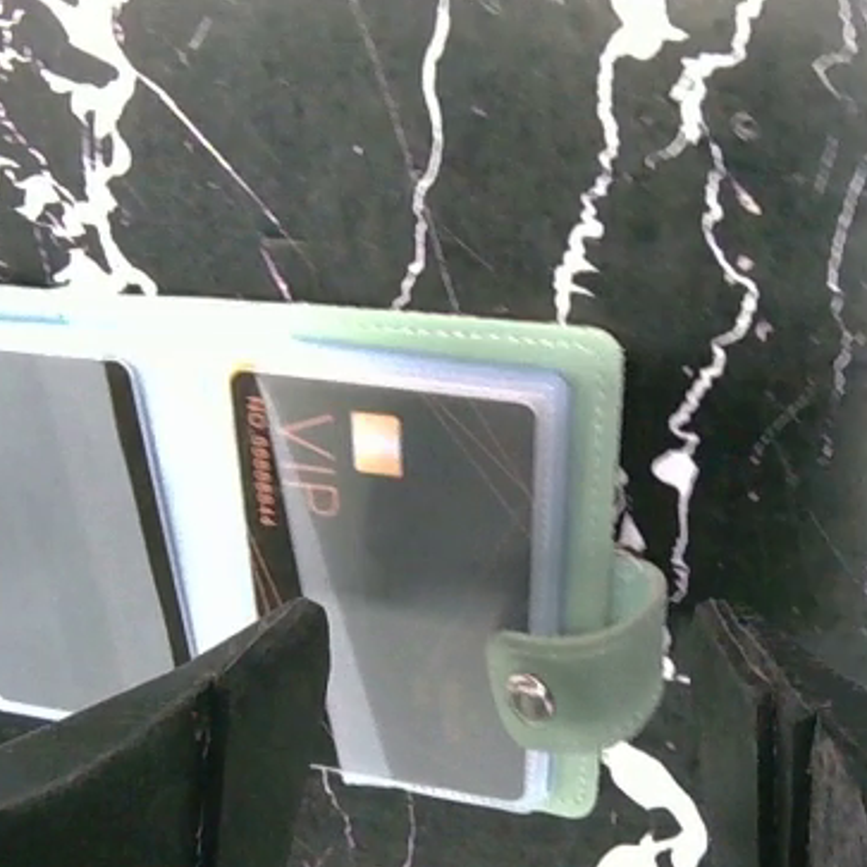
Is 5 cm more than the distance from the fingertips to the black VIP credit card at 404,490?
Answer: Yes
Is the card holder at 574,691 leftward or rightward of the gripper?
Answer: Right
